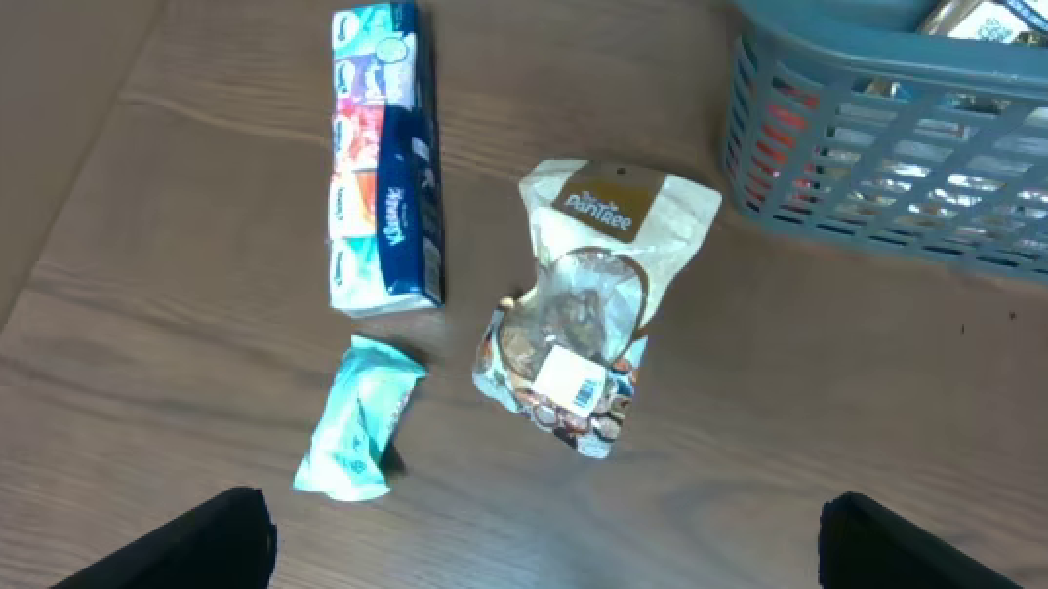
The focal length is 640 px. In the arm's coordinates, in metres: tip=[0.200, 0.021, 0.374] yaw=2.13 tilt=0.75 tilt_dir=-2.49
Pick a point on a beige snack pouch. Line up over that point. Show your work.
Beige snack pouch: pixel (619, 215)
Where the gripper would land: (583, 497)
Offset right in the picture ≈ 0.029 m
Offset up in the picture ≈ 0.200 m
Picture right, in the arm's axes = (cos(yaw), sin(yaw)) = (cos(2.13), sin(2.13)) = (-0.531, 0.848)
Picture up, in the arm's axes = (-sin(yaw), cos(yaw)) = (-0.848, -0.531)
Move = offset right * picture right + offset up * picture up = 0.029 * (-0.531, 0.848) + 0.200 * (-0.848, -0.531) = (-0.185, -0.082) m
New position = tip + move = (0.200, 0.021) + (-0.185, -0.082) = (0.015, -0.061) m
Distance to move = sqrt((-0.185)^2 + (-0.082)^2) = 0.202 m
Lined up before moving (within 0.02 m)? 0.202 >= 0.02, so no
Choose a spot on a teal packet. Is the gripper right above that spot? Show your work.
Teal packet: pixel (379, 375)
Where the gripper would land: (583, 497)
Offset right in the picture ≈ -0.147 m
Offset up in the picture ≈ 0.082 m
Picture right, in the arm's axes = (cos(yaw), sin(yaw)) = (cos(2.13), sin(2.13)) = (-0.531, 0.848)
Picture up, in the arm's axes = (-sin(yaw), cos(yaw)) = (-0.848, -0.531)
Move = offset right * picture right + offset up * picture up = -0.147 * (-0.531, 0.848) + 0.082 * (-0.848, -0.531) = (0.009, -0.168) m
New position = tip + move = (0.200, 0.021) + (0.009, -0.168) = (0.209, -0.147) m
Distance to move = sqrt(0.009^2 + (-0.168)^2) = 0.168 m
Lined up (within 0.02 m)? 0.168 >= 0.02, so no
